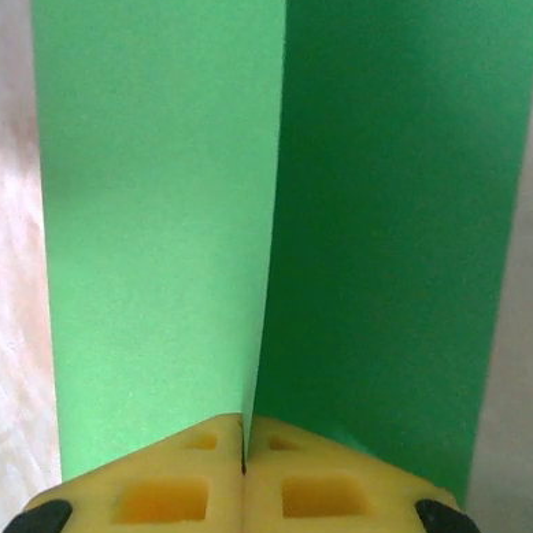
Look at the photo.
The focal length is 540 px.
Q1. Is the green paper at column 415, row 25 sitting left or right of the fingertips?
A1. right

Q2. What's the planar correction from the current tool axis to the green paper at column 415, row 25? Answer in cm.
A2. 2.6 cm to the right, 6.7 cm up

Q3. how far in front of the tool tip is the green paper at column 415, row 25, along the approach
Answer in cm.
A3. 1.6 cm

